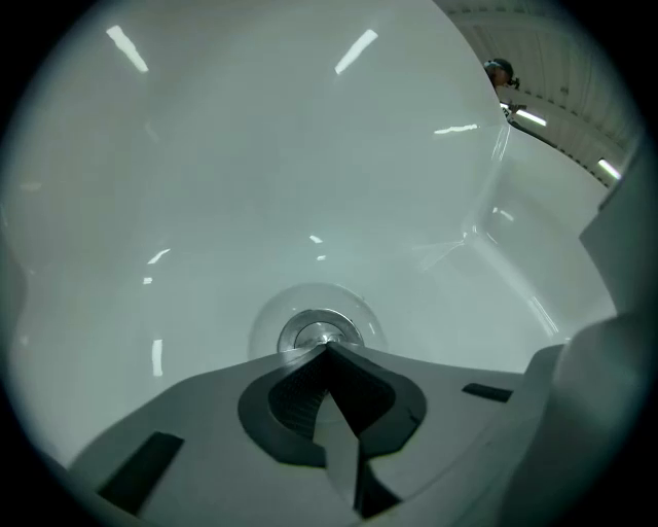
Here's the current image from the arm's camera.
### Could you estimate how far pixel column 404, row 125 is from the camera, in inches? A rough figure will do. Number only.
14

